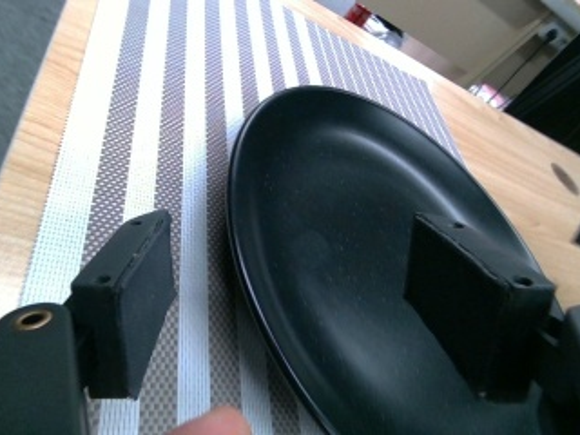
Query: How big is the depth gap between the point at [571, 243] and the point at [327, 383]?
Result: The depth of the point at [571, 243] exceeds that of the point at [327, 383] by 0.263 m.
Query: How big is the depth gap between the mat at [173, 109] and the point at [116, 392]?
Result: The depth of the mat at [173, 109] exceeds that of the point at [116, 392] by 0.116 m.
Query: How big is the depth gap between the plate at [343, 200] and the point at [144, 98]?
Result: The depth of the plate at [343, 200] exceeds that of the point at [144, 98] by 0.034 m.
